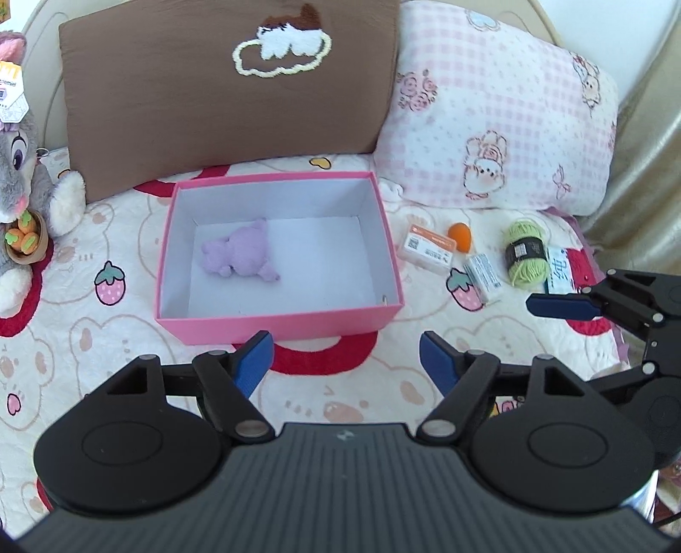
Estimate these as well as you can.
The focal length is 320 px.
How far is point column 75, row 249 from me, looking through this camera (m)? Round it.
0.43 meters
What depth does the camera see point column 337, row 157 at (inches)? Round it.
24 inches
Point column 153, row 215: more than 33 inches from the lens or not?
no
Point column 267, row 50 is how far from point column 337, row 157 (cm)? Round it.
25 centimeters
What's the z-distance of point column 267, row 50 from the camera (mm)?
405 millimeters
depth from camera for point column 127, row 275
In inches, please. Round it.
17 inches
